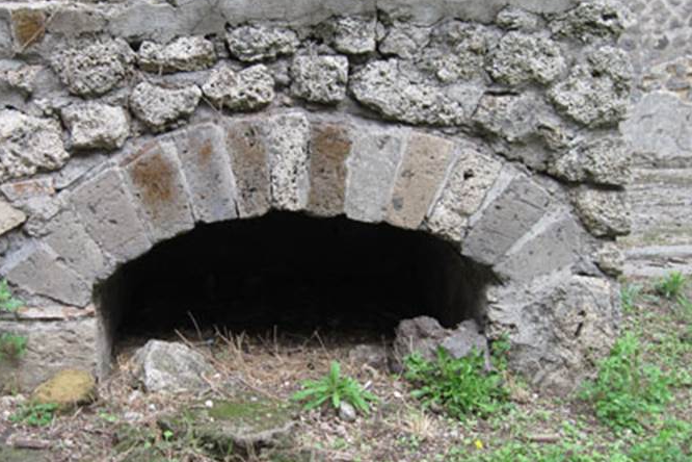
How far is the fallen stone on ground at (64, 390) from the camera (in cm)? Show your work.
Edge pixels: (31, 402), (96, 379)
Actual span ≈ 24.9 cm
Apparent span = √((96 - 31)² + (402 - 379)²) = 69 px
Focal length ≈ 910 px
Depth = focal length · actual span / apparent span = 910 · 24.9 / 69 = 328.4 cm
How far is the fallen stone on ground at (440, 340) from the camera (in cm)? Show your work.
Edge pixels: (391, 352), (487, 339)
Actual span ≈ 38.0 cm
Apparent span = √((487 - 391)² + (352 - 339)²) = 97 px
Depth = focal length · actual span / apparent span = 910 · 38.0 / 97 = 356.5 cm
